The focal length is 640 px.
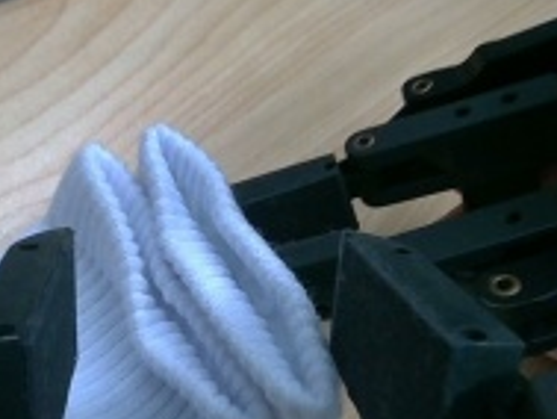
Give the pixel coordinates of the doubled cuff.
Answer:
(213, 320)

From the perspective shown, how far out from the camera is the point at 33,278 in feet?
0.289

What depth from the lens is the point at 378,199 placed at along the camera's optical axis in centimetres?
22.1

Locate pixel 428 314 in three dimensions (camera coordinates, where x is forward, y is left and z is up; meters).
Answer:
(0.086, -0.018, -0.013)

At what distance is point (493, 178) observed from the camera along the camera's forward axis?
0.217 meters

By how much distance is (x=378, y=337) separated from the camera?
97mm

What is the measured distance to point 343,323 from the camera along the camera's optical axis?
116 mm

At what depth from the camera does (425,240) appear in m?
0.176

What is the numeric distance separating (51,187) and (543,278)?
0.190 m

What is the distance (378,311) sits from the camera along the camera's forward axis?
0.318ft

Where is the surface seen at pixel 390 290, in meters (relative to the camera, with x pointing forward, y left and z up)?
(0.094, -0.015, -0.011)

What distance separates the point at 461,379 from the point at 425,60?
0.347 m

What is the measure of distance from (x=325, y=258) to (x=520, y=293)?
0.155 feet

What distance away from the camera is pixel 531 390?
3.09 inches
